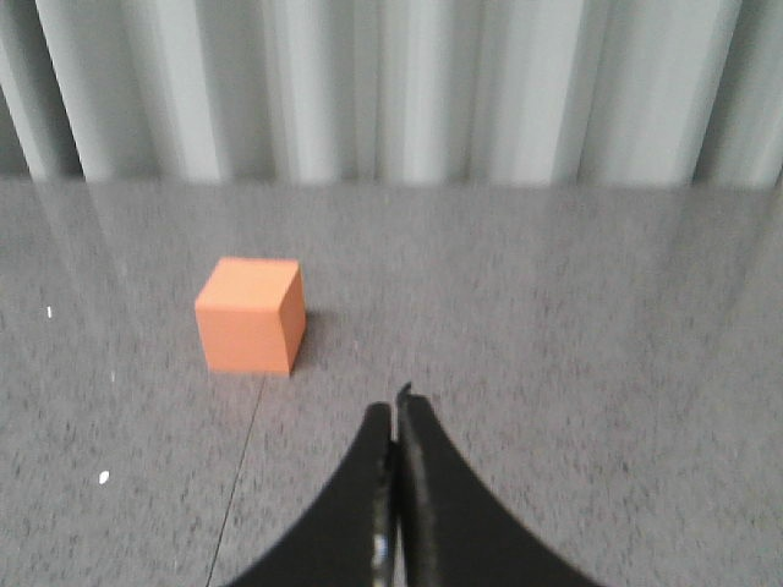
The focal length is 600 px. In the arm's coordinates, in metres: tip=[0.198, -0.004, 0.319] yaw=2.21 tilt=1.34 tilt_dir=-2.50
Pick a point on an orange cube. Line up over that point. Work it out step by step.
Orange cube: pixel (250, 314)
Spot straight below the gripper: below the image
Gap right in the image ≈ -0.099 m
Gap up in the image ≈ 0.248 m
Image right, in the arm's axes = (cos(yaw), sin(yaw)) = (cos(2.21), sin(2.21)) = (-0.597, 0.803)
Image up, in the arm's axes = (-sin(yaw), cos(yaw)) = (-0.803, -0.597)
Move = gap right × image right + gap up × image up = -0.099 × (-0.597, 0.803) + 0.248 × (-0.803, -0.597) = (-0.140, -0.228) m
Goal = tip + move = (0.198, -0.004) + (-0.140, -0.228) = (0.058, -0.232) m
Distance to move = √((-0.140)² + (-0.228)²) = 0.268 m
Already lined up (within 0.02 m)? 0.268 ≥ 0.02, so no
